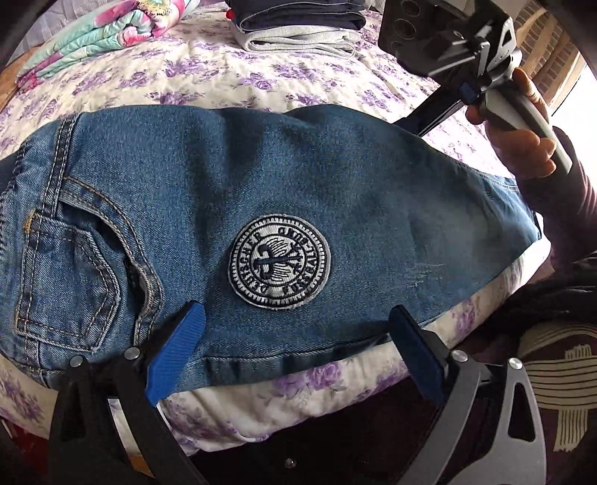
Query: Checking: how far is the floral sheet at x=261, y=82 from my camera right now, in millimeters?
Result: 223
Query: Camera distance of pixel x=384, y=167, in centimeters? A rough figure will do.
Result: 14
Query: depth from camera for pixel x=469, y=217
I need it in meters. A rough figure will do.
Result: 0.17
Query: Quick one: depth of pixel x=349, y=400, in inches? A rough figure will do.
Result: 5
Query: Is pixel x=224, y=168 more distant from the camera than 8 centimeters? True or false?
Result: True
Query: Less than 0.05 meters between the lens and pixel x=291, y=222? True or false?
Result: False
